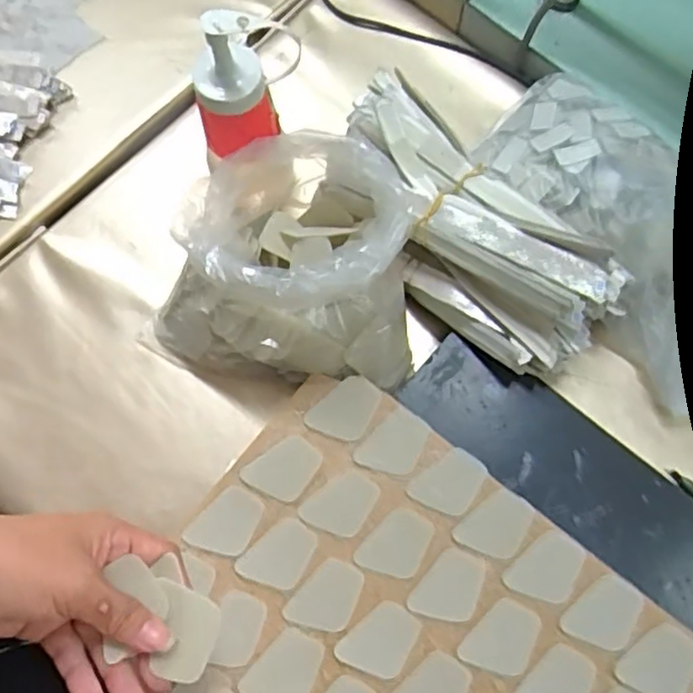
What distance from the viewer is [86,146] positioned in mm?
540

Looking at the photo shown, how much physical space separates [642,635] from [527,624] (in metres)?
0.069

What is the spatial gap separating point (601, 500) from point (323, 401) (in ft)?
0.639

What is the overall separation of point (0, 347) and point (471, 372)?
0.351 meters

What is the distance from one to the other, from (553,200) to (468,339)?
113 mm

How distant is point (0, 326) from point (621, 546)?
46.9cm

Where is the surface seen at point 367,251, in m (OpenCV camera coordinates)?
(0.013, -0.056, 0.380)

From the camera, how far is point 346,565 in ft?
1.364

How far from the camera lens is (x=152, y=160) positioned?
53.9cm

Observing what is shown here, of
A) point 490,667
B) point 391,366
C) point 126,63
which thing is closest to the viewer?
point 490,667

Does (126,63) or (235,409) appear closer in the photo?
(235,409)

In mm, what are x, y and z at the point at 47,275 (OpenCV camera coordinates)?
(-234, -56, 509)

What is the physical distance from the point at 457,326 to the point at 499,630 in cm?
19.7

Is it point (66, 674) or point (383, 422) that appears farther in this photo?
point (383, 422)

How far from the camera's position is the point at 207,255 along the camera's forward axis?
0.413 meters

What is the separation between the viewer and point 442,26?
0.570 m

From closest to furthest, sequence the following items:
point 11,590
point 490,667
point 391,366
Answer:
point 11,590
point 490,667
point 391,366

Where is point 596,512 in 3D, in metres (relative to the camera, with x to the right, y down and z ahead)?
(0.163, 0.108, 0.424)

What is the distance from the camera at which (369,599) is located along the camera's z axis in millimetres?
410

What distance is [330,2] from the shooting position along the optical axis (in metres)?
0.578

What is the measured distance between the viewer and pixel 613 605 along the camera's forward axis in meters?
0.404

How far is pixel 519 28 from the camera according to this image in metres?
0.547
